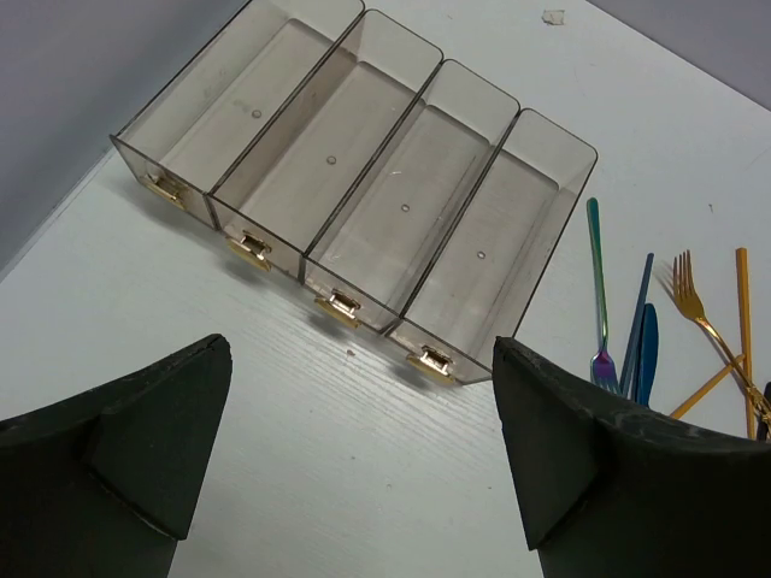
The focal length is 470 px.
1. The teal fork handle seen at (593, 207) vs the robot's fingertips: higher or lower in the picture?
Higher
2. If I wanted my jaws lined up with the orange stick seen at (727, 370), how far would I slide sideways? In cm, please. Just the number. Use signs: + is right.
33.1
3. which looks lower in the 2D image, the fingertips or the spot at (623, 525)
The spot at (623, 525)
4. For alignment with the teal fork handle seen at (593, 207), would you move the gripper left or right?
right
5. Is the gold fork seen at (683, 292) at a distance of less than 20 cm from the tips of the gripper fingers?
No
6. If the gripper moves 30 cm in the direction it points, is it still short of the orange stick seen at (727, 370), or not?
No
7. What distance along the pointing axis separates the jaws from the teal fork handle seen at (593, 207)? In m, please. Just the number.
0.277
